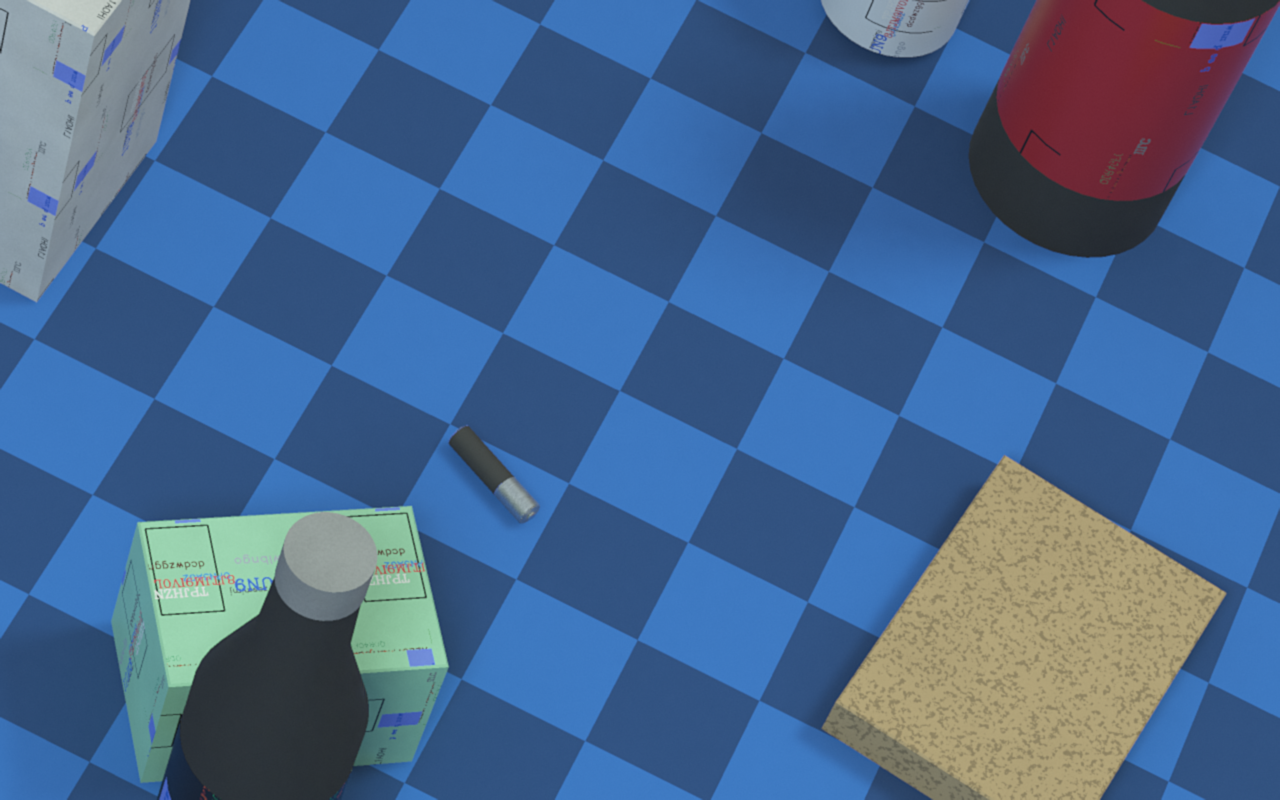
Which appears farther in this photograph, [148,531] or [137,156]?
[137,156]

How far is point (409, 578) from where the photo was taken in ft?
5.117

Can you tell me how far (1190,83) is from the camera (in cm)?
172.5

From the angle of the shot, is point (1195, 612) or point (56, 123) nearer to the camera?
point (56, 123)

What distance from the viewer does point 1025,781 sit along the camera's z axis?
163.1 centimetres

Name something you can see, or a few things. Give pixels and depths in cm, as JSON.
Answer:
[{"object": "bottle", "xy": [283, 681], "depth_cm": 139.6}, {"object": "battery", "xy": [494, 474], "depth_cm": 166.8}]

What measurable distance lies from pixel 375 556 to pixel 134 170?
401 mm

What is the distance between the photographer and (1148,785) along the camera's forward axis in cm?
167.0

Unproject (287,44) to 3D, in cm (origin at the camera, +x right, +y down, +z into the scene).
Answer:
(-14.5, -14.6, 177.9)

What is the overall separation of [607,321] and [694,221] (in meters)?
0.068

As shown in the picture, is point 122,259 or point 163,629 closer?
point 163,629

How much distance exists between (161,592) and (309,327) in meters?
0.198

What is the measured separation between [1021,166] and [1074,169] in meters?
0.027

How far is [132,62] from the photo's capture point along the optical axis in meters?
1.623

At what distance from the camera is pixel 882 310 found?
1.774m

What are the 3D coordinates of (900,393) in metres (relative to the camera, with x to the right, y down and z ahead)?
(0.105, -0.003, 1.751)

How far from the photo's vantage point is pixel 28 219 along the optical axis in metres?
1.639

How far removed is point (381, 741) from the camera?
1.578 metres
